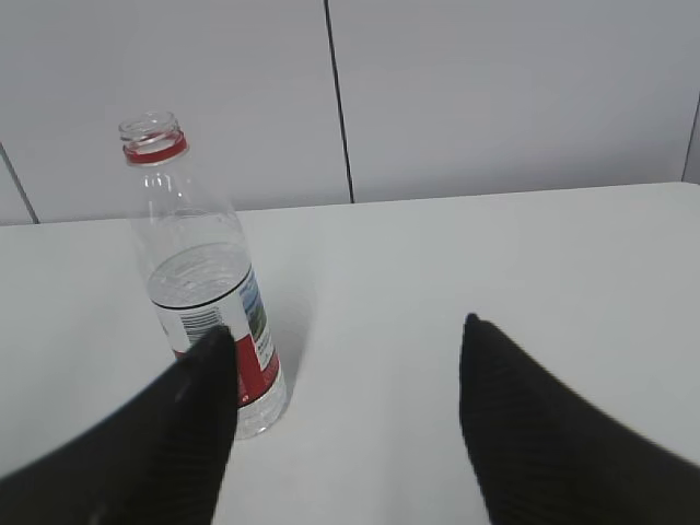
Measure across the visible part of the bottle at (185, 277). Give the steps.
True span: about 6.2 cm
Edges: (147, 288), (250, 260)
Span in pixels = sqrt((250 - 147)^2 + (288 - 260)^2) = 107 px
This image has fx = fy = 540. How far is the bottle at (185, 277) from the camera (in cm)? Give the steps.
Distance = focal length * true span / span in pixels = 540 * 6.2 / 107 = 31.3 cm
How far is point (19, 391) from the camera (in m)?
0.448
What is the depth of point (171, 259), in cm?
30.7
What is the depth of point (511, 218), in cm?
55.5
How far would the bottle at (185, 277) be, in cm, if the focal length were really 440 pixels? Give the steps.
Distance = focal length * true span / span in pixels = 440 * 6.2 / 107 = 25.5 cm
